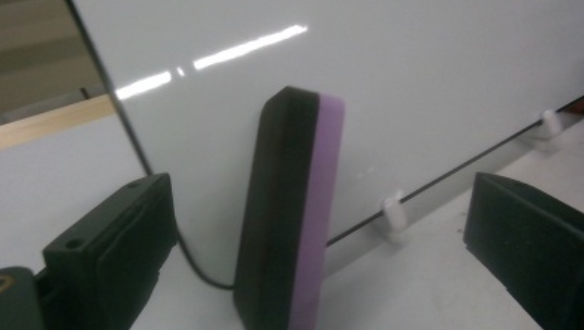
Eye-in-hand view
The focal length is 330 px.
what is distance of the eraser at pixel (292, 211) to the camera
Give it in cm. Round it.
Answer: Somewhere near 14 centimeters.
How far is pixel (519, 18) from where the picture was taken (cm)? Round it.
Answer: It's 26 centimeters away.
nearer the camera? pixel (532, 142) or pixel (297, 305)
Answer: Pixel (297, 305) is closer to the camera.
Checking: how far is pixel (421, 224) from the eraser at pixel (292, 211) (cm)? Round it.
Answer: Just about 13 centimeters.
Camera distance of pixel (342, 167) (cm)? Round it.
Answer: About 20 centimeters.
